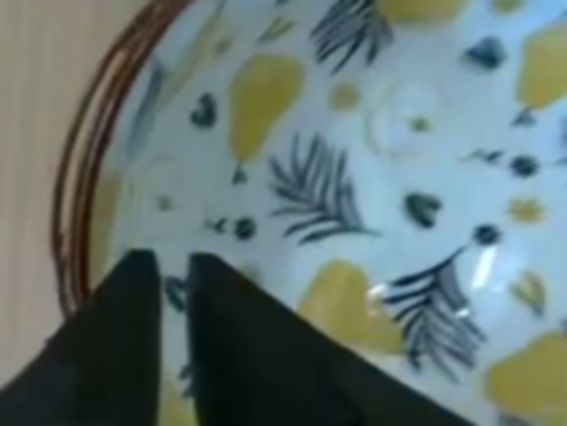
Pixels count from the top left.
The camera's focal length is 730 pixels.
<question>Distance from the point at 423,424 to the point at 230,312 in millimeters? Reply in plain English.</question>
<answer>I get 28 mm.</answer>
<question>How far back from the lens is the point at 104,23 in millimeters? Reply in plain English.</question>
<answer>About 221 mm.</answer>
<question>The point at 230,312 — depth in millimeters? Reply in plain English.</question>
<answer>87 mm or so.</answer>
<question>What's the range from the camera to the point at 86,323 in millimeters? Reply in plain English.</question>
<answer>About 78 mm from the camera.</answer>
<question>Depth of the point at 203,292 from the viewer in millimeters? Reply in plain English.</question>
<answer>94 mm.</answer>
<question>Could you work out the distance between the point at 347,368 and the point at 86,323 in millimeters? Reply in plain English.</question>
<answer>Roughly 28 mm in a straight line.</answer>
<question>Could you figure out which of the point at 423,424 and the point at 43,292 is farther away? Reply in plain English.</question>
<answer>The point at 43,292, it's more distant.</answer>
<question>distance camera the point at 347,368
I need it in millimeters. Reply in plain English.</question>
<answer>The camera is 75 mm from the point at 347,368.</answer>
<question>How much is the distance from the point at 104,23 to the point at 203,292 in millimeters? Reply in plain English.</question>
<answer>152 mm or so.</answer>
